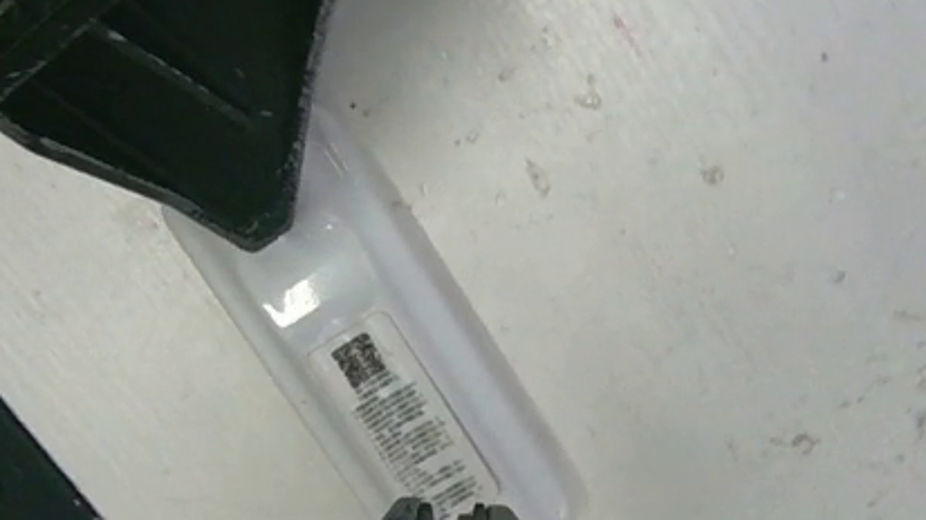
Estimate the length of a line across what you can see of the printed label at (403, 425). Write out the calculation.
Physical size ≈ 2.2 cm
Endpoints: (370, 448), (443, 399)
Size in pixels = √((443 − 370)² + (448 − 399)²) = 88 px
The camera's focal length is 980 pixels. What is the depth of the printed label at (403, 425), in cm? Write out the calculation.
Depth = focal length × physical size ÷ size in pixels = 980 × 2.2 ÷ 88 = 24.5 cm
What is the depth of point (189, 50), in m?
0.166
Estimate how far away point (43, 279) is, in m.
0.262
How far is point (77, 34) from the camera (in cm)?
14.2
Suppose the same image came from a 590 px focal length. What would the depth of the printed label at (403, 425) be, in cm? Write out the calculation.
Depth = focal length × physical size ÷ size in pixels = 590 × 2.2 ÷ 88 = 14.8 cm
